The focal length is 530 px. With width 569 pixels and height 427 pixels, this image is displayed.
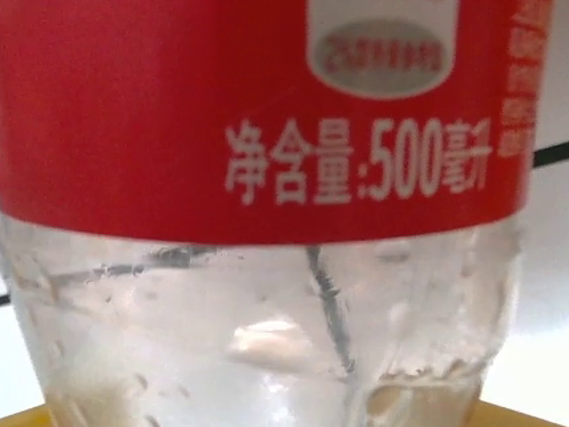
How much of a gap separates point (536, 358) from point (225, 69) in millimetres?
113

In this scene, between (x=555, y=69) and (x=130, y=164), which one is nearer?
(x=130, y=164)

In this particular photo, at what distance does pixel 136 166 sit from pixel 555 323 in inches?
4.35

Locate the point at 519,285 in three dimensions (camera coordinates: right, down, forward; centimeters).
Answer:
(5.4, 1.7, 12.5)

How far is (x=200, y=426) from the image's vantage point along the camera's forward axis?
0.182 feet

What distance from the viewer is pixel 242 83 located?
1.92 inches

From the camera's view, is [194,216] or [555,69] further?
[555,69]

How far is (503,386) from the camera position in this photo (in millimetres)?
131

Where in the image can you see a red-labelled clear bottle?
(251, 295)

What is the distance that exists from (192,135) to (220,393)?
0.028 m

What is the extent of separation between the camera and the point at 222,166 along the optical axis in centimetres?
5.1

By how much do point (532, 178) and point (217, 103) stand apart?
9.3cm

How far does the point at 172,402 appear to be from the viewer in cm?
5.6

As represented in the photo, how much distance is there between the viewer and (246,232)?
53mm

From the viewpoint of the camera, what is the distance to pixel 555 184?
0.389 feet

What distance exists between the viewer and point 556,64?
114 millimetres

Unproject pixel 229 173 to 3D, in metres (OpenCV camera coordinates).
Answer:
(-0.005, -0.004, 0.051)
